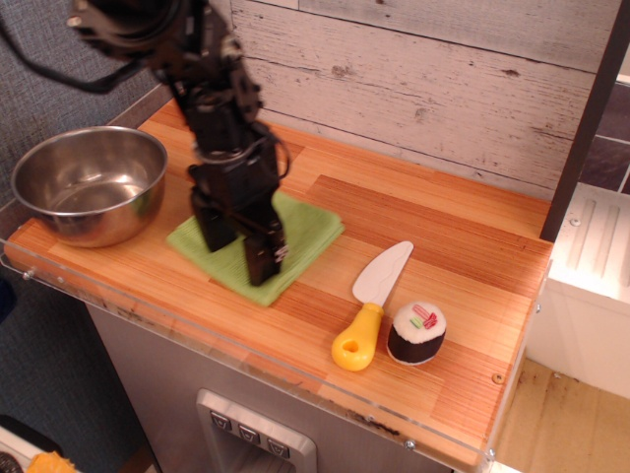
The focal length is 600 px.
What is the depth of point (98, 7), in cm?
25.2
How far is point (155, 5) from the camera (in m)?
0.247
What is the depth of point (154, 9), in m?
0.247
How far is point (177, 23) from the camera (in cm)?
26.1
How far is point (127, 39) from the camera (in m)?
0.269
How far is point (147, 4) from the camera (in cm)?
24.1
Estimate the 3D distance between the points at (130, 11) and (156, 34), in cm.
1.5
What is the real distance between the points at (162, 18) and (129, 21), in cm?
1.7
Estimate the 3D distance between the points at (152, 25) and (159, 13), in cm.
1.1
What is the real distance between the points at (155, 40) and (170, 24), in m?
0.011
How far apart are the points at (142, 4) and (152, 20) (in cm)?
1.6
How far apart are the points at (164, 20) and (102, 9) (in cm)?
2.6
